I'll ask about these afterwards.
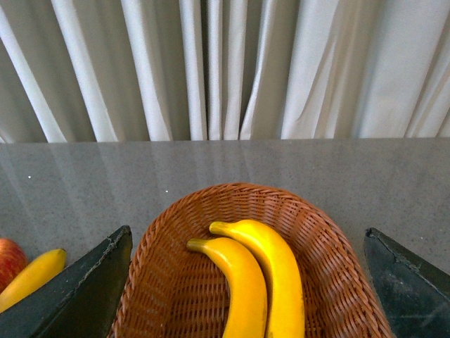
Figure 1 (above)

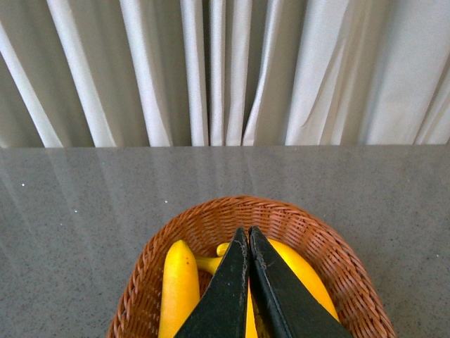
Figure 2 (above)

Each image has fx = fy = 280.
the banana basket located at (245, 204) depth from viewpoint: 0.38 m
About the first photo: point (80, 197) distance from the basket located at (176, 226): 0.24 m
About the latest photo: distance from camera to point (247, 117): 0.62 m
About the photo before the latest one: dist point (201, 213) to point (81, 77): 0.42 m
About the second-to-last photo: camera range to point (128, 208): 0.47 m
